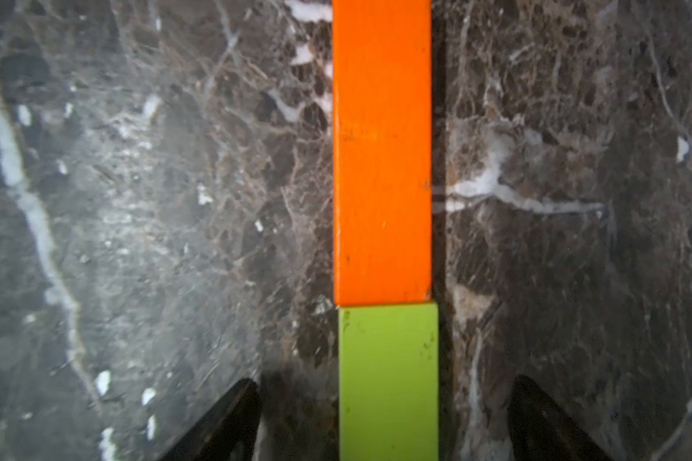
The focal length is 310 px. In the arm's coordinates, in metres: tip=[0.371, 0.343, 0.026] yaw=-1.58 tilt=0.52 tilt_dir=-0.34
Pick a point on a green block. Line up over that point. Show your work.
Green block: pixel (387, 389)
Where the gripper would land: (380, 391)
Offset right in the picture ≈ 0.002 m
Offset up in the picture ≈ 0.002 m
Picture right, in the arm's axes = (cos(yaw), sin(yaw)) = (cos(-1.58), sin(-1.58)) = (-0.009, -1.000)
Picture up, in the arm's axes = (-sin(yaw), cos(yaw)) = (1.000, -0.009)
Move = offset right · picture right + offset up · picture up = 0.002 · (-0.009, -1.000) + 0.002 · (1.000, -0.009) = (0.002, -0.002) m
Target = tip + move = (0.371, 0.343) + (0.002, -0.002) = (0.373, 0.341) m
Distance to move = √(0.002² + (-0.002)²) = 0.003 m
Lined up before moving (within 0.02 m)? 0.003 < 0.02, so yes
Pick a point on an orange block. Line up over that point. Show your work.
Orange block: pixel (379, 138)
Where the gripper would land: (380, 391)
Offset right in the picture ≈ -0.002 m
Offset up in the picture ≈ 0.070 m
Picture right, in the arm's axes = (cos(yaw), sin(yaw)) = (cos(-1.58), sin(-1.58)) = (-0.009, -1.000)
Picture up, in the arm's axes = (-sin(yaw), cos(yaw)) = (1.000, -0.009)
Move = offset right · picture right + offset up · picture up = -0.002 · (-0.009, -1.000) + 0.070 · (1.000, -0.009) = (0.070, 0.001) m
Target = tip + move = (0.371, 0.343) + (0.070, 0.001) = (0.441, 0.344) m
Distance to move = √(0.070² + 0.001²) = 0.070 m
Lined up before moving (within 0.02 m)? 0.070 ≥ 0.02, so no
